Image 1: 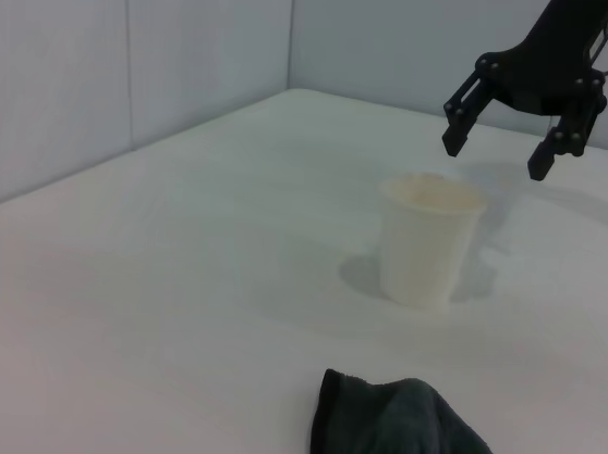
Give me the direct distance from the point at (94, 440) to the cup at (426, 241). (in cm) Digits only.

23.8

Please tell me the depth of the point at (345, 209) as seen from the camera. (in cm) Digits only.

61.7

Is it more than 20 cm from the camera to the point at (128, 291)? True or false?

true

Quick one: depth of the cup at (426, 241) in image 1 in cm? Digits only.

44.5

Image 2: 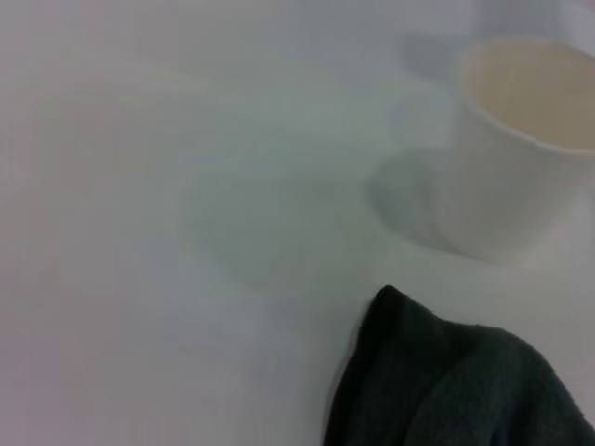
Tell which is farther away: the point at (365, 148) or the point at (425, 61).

point at (425, 61)

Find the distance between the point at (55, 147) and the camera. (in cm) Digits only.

28.5

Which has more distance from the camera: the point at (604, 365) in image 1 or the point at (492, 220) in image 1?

point at (492, 220) in image 1

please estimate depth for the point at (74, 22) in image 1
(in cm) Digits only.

59.3

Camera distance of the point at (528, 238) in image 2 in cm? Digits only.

25.5

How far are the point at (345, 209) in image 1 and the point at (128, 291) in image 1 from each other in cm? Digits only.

23.5

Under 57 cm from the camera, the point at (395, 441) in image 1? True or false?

true

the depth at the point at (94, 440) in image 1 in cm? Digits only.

33.1

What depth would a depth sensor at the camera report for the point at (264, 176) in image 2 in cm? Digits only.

28.7

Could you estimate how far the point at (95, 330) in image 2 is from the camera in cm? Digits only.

22.7

